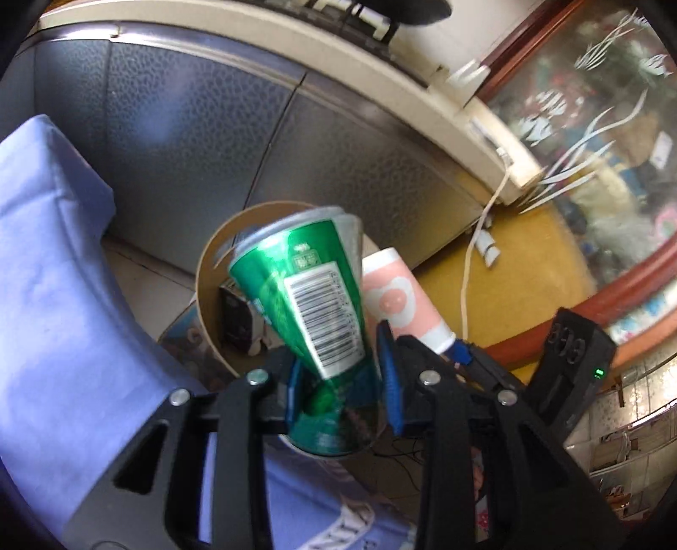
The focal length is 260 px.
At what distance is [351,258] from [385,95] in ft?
0.92

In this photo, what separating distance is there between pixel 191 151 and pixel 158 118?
9.4 cm

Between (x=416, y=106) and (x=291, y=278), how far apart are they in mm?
305

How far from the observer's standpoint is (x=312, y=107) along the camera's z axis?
12.18 inches

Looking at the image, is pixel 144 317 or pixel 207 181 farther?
pixel 144 317

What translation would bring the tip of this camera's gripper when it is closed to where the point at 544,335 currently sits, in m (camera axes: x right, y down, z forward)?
(0.253, 0.050, 0.116)

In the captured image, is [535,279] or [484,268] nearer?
[535,279]

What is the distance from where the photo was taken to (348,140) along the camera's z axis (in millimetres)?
348

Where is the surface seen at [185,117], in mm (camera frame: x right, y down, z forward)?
(-252, -241, 313)

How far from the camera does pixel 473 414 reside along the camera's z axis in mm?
66

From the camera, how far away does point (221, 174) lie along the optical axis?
1.339ft

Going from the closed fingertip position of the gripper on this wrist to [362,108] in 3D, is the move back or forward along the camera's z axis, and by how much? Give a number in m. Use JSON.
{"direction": "forward", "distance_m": 0.175}

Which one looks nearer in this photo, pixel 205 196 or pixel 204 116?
pixel 204 116

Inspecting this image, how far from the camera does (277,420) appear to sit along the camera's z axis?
0.214ft

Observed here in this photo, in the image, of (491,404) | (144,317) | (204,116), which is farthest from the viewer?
(144,317)

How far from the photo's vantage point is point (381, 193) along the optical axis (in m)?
0.42

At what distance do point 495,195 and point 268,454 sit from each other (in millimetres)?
421

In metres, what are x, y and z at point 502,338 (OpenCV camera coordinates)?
(0.247, 0.109, 0.336)

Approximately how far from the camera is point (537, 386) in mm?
157

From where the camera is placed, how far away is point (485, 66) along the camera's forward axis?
1.713 ft

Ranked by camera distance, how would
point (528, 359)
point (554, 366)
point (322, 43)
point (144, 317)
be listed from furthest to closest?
point (144, 317)
point (528, 359)
point (322, 43)
point (554, 366)

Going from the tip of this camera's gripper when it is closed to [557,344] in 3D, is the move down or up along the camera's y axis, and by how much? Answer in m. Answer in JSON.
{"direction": "down", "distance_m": 0.032}

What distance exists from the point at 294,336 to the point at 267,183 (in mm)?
394

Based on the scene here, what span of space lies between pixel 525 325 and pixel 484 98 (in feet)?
2.05

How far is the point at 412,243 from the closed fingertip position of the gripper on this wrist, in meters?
0.41

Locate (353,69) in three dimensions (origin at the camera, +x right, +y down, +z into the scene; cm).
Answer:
(1.4, -23.8, 24.6)

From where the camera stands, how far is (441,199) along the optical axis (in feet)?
1.36
